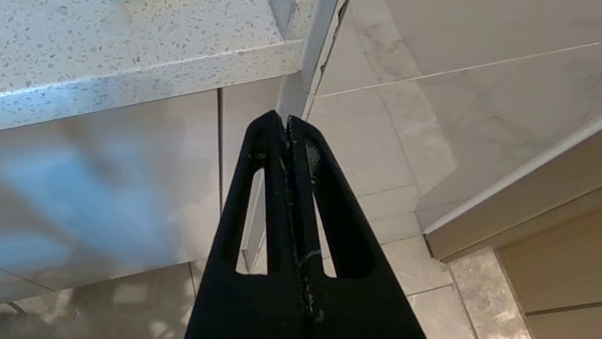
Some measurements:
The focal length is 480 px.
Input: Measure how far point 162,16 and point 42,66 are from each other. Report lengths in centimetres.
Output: 8.4 centimetres
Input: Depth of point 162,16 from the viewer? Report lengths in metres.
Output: 0.310 metres
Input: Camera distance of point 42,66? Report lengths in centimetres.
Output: 28.7 centimetres
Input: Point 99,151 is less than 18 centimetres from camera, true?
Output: no
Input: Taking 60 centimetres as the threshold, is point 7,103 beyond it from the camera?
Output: no
